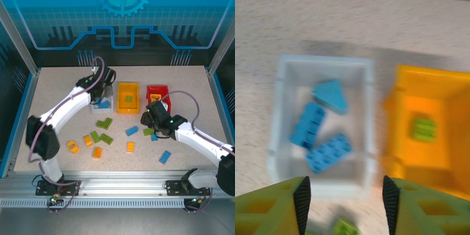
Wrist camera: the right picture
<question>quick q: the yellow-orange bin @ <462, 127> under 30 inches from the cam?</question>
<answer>Yes</answer>
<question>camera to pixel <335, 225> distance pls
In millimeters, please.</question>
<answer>266 millimeters</answer>
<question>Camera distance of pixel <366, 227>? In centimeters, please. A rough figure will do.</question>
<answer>27 centimeters</answer>
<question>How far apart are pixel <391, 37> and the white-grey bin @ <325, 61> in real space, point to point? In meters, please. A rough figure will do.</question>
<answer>0.17 meters</answer>
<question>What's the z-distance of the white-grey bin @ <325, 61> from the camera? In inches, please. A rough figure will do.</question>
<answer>10 inches</answer>
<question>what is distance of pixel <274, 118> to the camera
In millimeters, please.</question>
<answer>218 millimeters</answer>
